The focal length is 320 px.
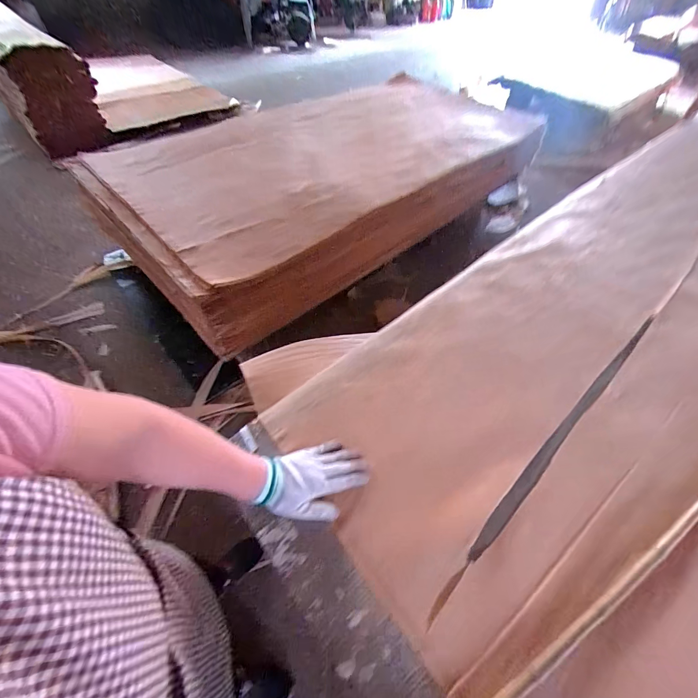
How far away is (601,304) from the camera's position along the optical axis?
2.613ft

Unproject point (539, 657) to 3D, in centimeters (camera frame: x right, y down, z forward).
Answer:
(24.4, 39.5, 41.3)

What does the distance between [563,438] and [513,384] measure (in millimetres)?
128

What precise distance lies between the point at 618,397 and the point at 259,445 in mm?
696

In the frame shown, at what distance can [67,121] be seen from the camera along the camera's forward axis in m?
1.97

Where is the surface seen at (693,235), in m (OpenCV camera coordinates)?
(1.050, -0.347, 0.982)

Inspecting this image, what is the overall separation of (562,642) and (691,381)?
0.58m

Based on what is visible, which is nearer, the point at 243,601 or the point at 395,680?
the point at 395,680

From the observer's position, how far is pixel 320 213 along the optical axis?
4.235ft

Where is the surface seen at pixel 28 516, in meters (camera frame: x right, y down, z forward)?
(-0.197, 0.103, 0.198)

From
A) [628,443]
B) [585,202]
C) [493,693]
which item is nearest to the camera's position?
[493,693]

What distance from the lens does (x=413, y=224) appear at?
155.2 centimetres

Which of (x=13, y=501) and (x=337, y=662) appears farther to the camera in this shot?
(x=337, y=662)

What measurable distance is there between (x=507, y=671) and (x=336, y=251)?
1.18m

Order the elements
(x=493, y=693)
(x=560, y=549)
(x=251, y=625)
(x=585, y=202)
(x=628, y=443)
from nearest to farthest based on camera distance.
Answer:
(x=493, y=693) < (x=560, y=549) < (x=628, y=443) < (x=251, y=625) < (x=585, y=202)

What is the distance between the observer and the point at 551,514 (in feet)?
1.70

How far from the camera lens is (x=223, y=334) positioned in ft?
3.64

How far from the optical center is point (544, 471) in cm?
55.0

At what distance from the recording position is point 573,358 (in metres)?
0.69

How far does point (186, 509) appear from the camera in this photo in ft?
3.59

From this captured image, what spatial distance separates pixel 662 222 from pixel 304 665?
1.76 m

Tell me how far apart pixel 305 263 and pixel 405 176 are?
0.71 m

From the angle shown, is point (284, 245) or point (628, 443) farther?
point (284, 245)
